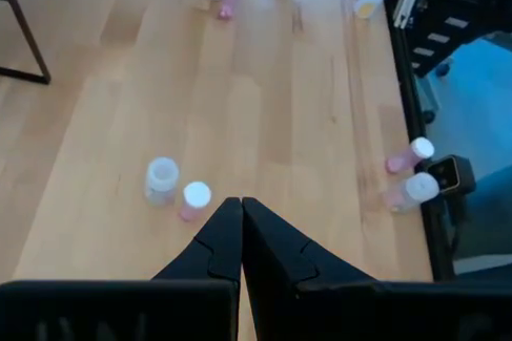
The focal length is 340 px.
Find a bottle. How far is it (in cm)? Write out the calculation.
Position in the image: (415, 189)
Edge pixels: (386, 205), (435, 180)
Size in pixels = sqrt((435 - 386)^2 + (205 - 180)^2) = 55 px
True size: about 6.5 cm
Depth = focal length * true size / size in pixels = 340 * 6.5 / 55 = 40.2 cm
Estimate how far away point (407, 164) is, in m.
0.451
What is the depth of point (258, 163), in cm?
43.5
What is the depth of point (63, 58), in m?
0.443
